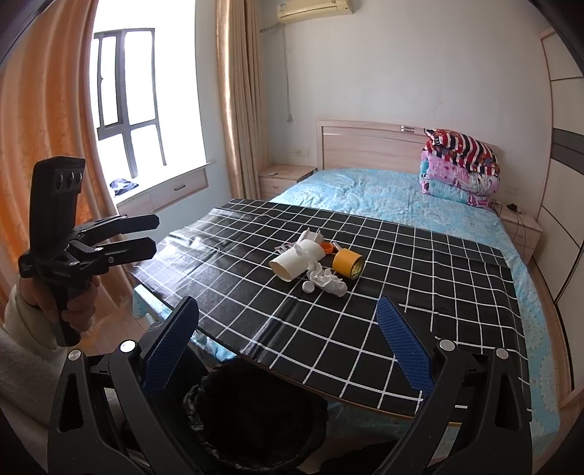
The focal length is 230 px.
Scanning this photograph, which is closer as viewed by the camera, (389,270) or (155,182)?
(389,270)

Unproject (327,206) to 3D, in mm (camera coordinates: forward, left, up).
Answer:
(1272, -210, 189)

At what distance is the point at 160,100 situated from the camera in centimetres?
166.7

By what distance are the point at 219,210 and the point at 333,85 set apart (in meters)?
1.806

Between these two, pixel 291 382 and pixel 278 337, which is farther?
pixel 278 337

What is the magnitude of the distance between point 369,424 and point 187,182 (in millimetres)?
1841

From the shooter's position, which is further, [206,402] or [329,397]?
[206,402]

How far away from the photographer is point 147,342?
69 mm

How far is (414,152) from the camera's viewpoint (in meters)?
1.651

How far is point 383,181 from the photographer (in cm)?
167.2

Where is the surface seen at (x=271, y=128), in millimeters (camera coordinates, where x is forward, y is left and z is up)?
(2276, 222, 1233)

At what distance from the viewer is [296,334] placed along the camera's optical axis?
0.963 ft

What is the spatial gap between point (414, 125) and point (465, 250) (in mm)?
1633

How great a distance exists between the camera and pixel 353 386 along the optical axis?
0.706 ft

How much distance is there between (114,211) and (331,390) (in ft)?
4.581

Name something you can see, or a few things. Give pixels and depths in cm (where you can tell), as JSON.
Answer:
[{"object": "white cap", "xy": [307, 287], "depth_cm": 36.3}, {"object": "bench", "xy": [365, 400], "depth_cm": 19.6}, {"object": "bin", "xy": [256, 413]}]

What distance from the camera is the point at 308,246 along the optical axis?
42.3 centimetres

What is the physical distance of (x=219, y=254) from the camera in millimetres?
482
